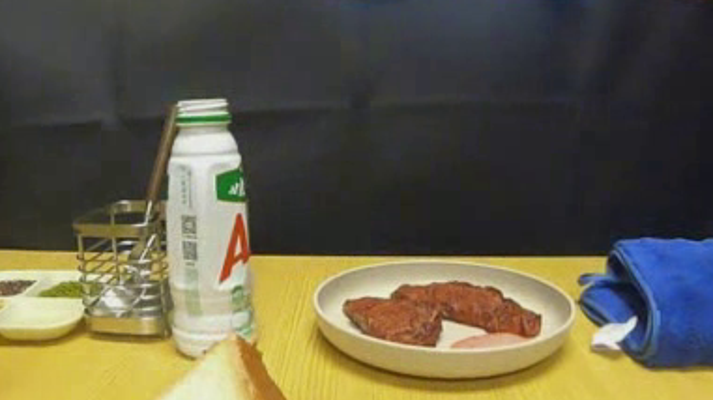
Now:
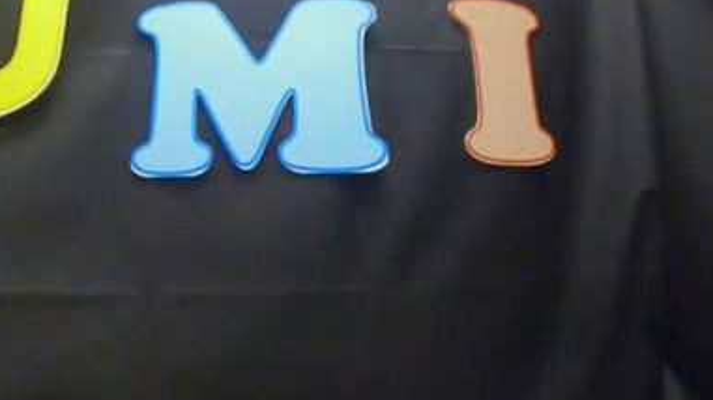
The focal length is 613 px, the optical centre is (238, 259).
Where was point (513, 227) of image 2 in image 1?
[697, 54]
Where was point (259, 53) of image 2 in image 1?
out of view
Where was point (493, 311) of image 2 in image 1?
[685, 138]
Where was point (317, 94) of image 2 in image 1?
out of view
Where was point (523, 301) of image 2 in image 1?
[710, 131]
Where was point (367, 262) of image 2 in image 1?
[575, 82]
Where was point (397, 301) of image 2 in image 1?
[603, 123]
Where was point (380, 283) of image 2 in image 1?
[587, 103]
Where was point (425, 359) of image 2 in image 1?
[629, 183]
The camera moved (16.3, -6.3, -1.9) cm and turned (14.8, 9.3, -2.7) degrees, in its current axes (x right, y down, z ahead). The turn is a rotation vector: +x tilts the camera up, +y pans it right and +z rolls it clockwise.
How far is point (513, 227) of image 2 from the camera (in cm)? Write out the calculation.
Same point in image 1: (697, 54)
Lens distortion: too large to triangulate
Depth ≈ 86.2 cm
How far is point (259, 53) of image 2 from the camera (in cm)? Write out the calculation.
Same point in image 1: out of view, so can't triangulate
Depth ≈ 85.3 cm
